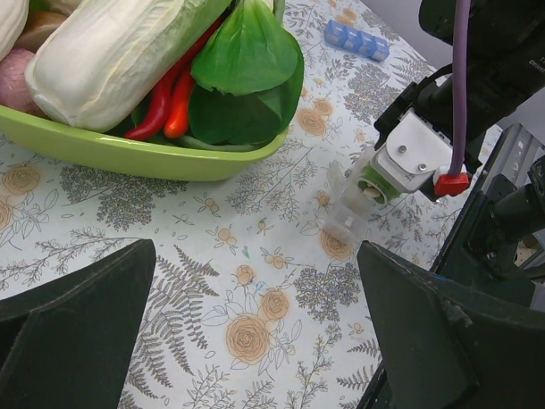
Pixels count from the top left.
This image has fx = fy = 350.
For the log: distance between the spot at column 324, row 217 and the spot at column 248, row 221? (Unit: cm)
9.4
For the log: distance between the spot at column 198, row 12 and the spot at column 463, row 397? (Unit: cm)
30.1
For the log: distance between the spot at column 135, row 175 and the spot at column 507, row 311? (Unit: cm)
31.8
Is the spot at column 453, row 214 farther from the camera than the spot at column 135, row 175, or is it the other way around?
spot at column 453, row 214
